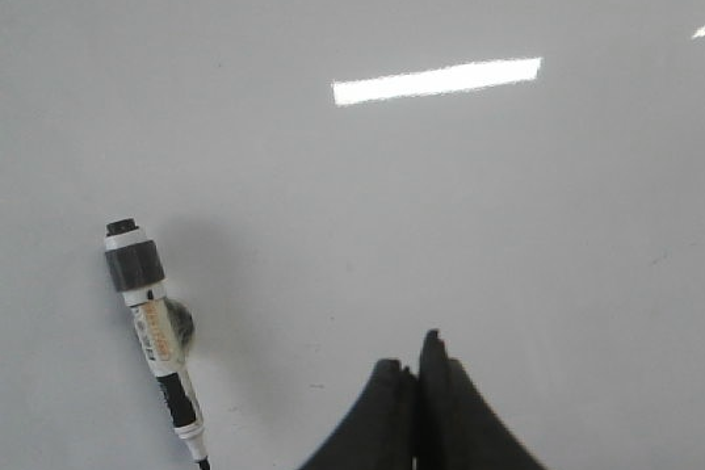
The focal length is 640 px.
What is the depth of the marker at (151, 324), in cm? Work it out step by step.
Real size ≈ 12.2 cm
Opposite edges: (122, 221), (186, 446)
Size in pixels = √((186 − 122)² + (446 − 221)²) = 234 px
Depth = focal length × real size ÷ size in pixels = 640 × 12.2 ÷ 234 = 33.4 cm
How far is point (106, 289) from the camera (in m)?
0.348
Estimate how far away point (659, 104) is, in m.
0.382
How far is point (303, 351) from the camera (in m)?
0.371
